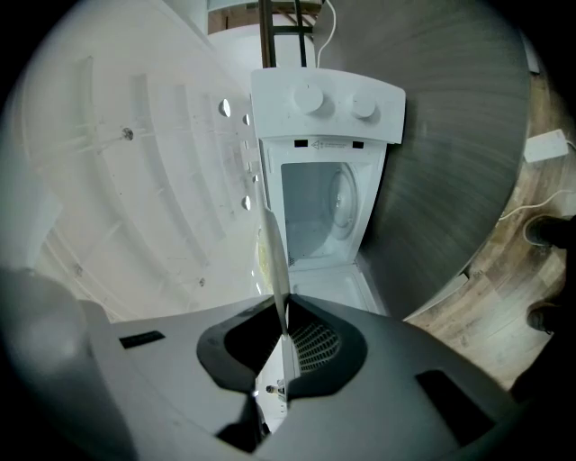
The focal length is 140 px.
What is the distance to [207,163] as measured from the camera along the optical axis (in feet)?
14.689

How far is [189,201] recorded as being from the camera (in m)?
3.730

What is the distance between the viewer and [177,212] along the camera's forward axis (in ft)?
10.628

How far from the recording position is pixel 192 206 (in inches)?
151.49

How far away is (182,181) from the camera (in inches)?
132.30

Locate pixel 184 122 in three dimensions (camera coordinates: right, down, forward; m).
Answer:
(-3.225, -3.391, 2.987)

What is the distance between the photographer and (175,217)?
3142 mm

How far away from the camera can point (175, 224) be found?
316.8 cm

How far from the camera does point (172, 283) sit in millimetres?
2735

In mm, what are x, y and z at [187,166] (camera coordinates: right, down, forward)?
(-3158, -2014, 3508)

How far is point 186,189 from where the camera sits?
3579 millimetres

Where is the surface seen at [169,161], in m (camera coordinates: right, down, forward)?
(-3.212, -1.858, 2.786)
